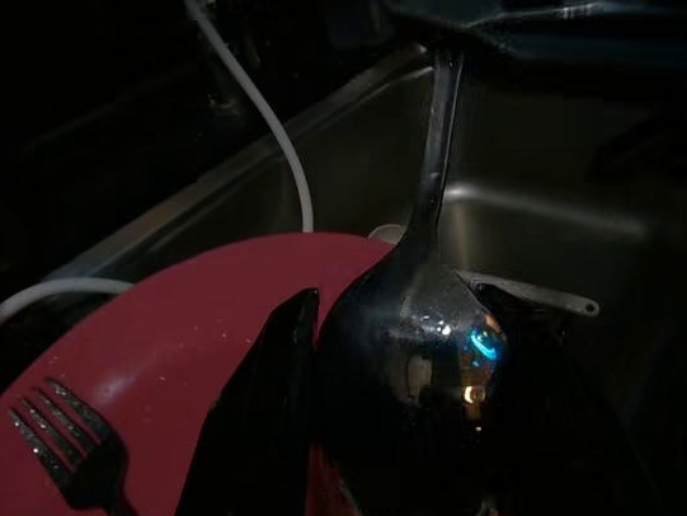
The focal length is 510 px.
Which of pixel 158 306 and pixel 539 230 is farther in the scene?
pixel 539 230

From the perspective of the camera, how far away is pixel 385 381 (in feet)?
0.273

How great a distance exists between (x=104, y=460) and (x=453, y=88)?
0.180 metres

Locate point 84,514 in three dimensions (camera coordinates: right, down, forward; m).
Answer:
(-0.089, 0.088, 0.179)

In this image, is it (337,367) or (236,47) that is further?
(236,47)

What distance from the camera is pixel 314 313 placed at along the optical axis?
0.100 meters

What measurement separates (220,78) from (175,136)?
0.071 metres

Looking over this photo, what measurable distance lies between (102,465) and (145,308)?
64mm

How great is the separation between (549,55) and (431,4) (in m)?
0.020

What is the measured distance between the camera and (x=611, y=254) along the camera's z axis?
0.541 meters

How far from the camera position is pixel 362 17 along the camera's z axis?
1.941ft

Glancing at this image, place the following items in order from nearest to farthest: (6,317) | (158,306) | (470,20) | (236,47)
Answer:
(470,20)
(158,306)
(6,317)
(236,47)

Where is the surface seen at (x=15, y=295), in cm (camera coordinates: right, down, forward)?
(-21.3, 2.4, 33.6)

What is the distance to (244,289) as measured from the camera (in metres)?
0.221

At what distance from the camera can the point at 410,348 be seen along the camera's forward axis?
0.082 meters

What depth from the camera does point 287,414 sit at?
0.073m

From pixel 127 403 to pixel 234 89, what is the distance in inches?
14.37

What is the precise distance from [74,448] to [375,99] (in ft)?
1.519

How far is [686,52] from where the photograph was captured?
0.240 ft

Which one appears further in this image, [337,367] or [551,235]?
[551,235]

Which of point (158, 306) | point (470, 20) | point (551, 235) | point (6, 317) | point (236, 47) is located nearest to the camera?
point (470, 20)

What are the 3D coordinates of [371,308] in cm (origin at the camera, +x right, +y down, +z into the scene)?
(0.5, 0.8, 8.5)

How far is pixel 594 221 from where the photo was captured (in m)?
0.570
